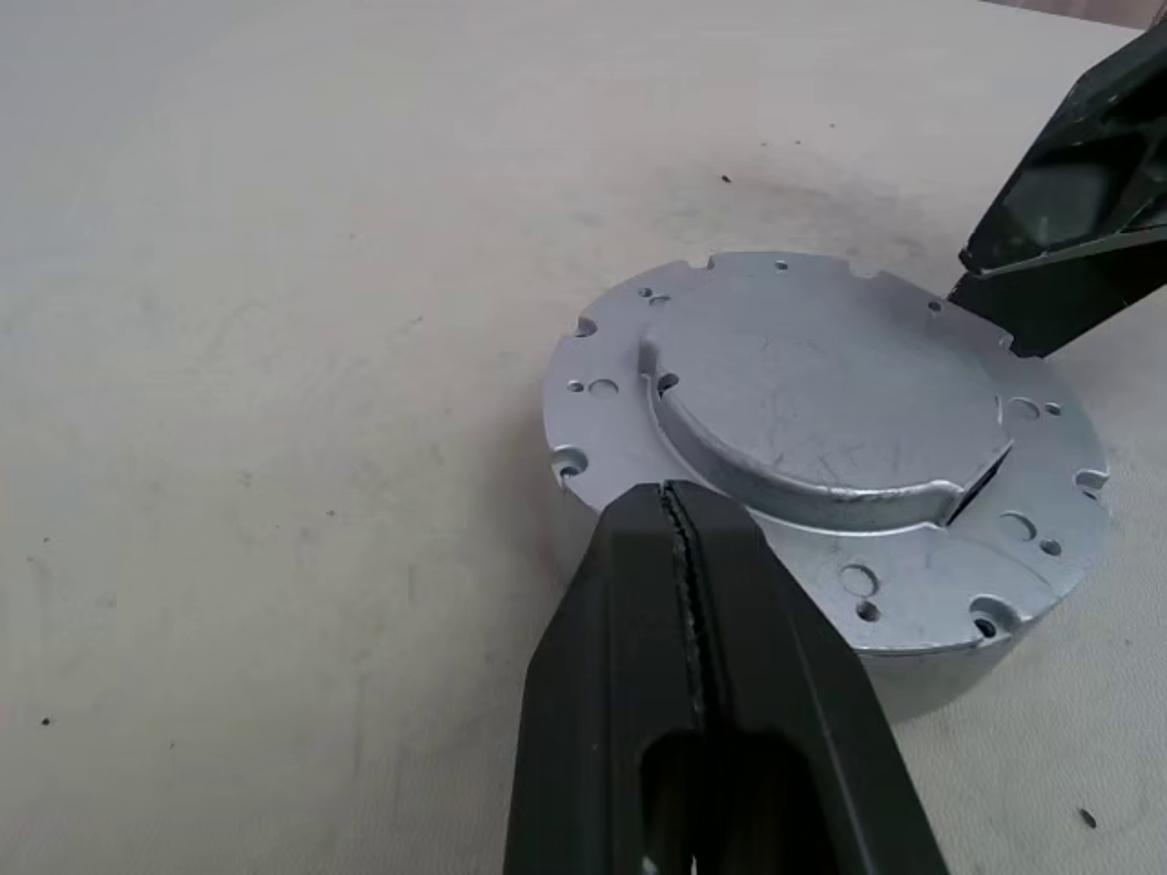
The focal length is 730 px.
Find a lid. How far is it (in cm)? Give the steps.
Pixel: (830, 403)
Edges: (587, 306), (1085, 573)
Apparent size = √((1085 - 587)² + (573 - 306)²) = 565 px
Real size ≈ 9.2 cm
Distance from the camera = focal length · real size / apparent size = 730 · 9.2 / 565 = 11.9 cm
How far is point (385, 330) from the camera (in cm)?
18.4
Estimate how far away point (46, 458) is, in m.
0.151
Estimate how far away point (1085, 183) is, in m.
0.119
